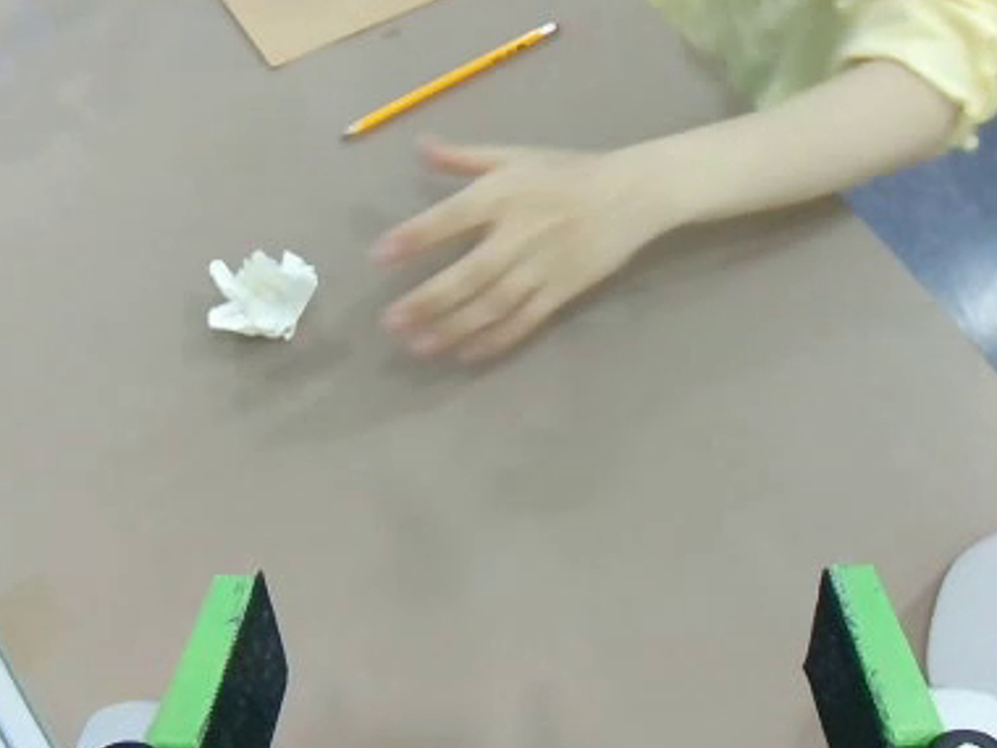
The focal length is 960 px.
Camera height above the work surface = 19.4 inches.
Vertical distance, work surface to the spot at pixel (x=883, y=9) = 4.5 inches.
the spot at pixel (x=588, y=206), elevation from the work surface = 3.2 inches.
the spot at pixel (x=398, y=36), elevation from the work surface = 0.0 inches.
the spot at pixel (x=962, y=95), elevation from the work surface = 4.2 inches.
